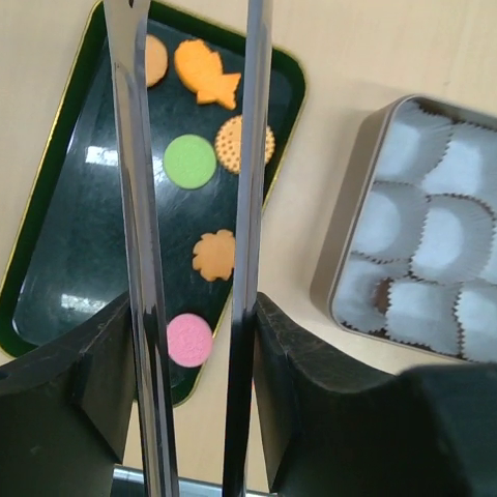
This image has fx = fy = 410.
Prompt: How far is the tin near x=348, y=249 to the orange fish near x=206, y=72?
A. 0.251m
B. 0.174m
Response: B. 0.174m

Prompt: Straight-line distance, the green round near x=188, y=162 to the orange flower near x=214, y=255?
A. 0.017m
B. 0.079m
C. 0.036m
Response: B. 0.079m

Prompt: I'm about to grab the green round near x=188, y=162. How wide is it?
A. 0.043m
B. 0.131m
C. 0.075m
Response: A. 0.043m

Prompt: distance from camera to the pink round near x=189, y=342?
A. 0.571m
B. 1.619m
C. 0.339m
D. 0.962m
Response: C. 0.339m

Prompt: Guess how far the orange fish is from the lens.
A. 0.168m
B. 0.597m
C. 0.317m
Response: C. 0.317m

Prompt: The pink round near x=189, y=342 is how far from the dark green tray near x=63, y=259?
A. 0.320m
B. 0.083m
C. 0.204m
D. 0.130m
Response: D. 0.130m

